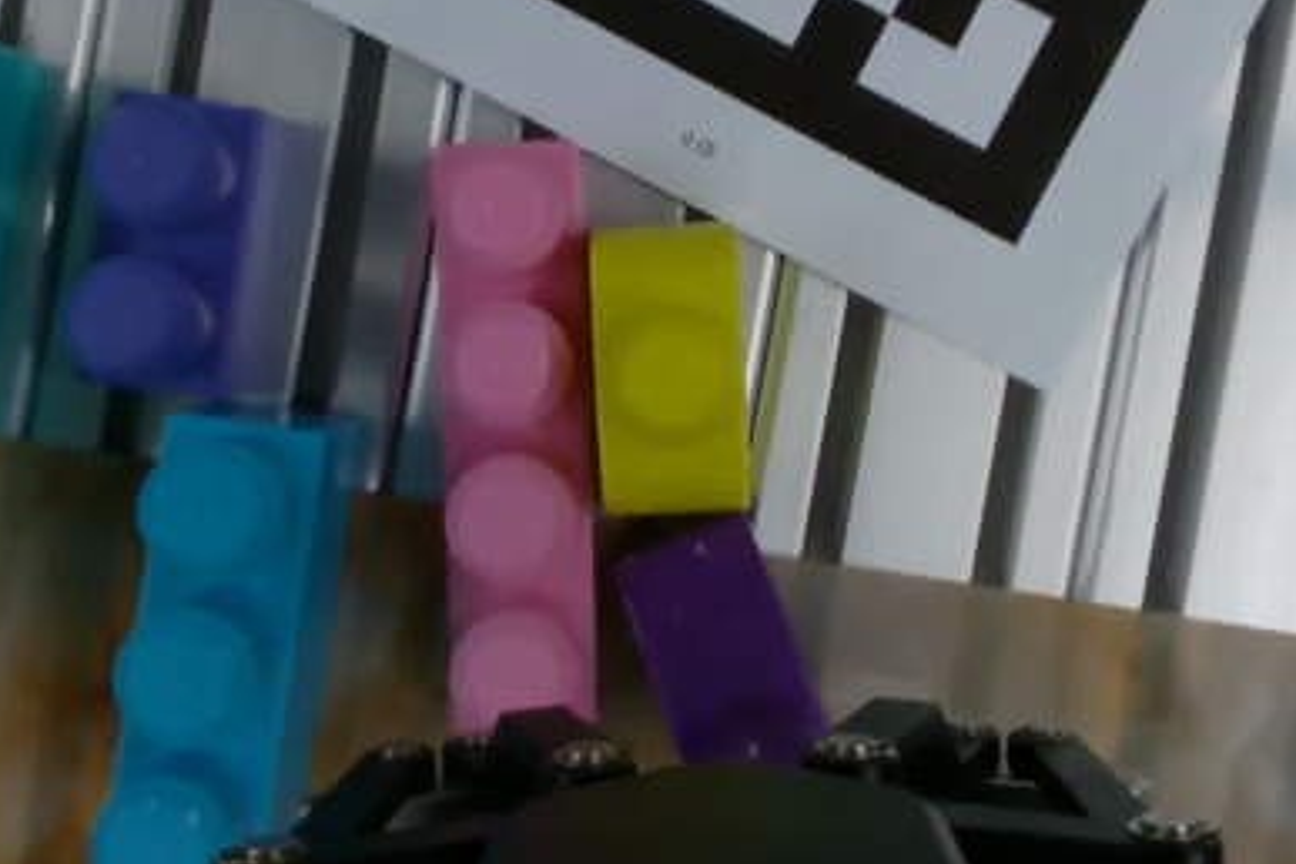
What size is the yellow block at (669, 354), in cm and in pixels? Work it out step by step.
Real span ≈ 5.9 cm
Endpoints: (663, 230), (677, 511)
Span in pixels = √((677 - 663)² + (511 - 230)²) = 281 px
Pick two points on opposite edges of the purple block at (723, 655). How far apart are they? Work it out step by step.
Real span ≈ 3.0 cm
Endpoints: (654, 683), (788, 630)
Span in pixels = √((788 - 654)² + (683 - 630)²) = 144 px
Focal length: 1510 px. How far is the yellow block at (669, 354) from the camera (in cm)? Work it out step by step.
Distance from the camera = focal length · real span / span in pixels = 1510 · 5.9 / 281 = 31.7 cm
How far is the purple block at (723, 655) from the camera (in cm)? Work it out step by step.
Distance from the camera = focal length · real span / span in pixels = 1510 · 3.0 / 144 = 31.5 cm
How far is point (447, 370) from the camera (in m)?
0.307
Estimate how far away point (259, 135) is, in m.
0.321
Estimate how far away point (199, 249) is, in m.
0.316
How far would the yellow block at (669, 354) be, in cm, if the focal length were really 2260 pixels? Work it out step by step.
Distance from the camera = focal length · real span / span in pixels = 2260 · 5.9 / 281 = 47.5 cm
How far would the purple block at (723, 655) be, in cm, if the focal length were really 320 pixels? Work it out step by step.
Distance from the camera = focal length · real span / span in pixels = 320 · 3.0 / 144 = 6.7 cm
